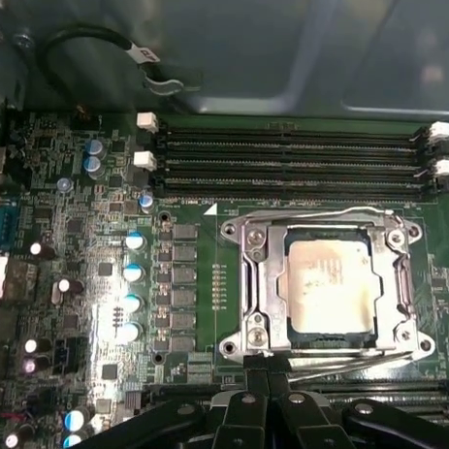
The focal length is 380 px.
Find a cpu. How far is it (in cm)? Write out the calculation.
Location: (331, 284)
Endpoints: (330, 240), (330, 334)
Size in pixels = 334 - 240 = 94 px
Physical size ≈ 4.4 cm
Distance from the camera = focal length · physical size / size in pixels = 380 · 4.4 / 94 = 17.8 cm
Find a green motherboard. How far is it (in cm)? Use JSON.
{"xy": [99, 182], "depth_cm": 19.4}
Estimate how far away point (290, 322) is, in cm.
18.0
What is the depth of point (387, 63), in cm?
16.9
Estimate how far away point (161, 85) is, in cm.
18.3
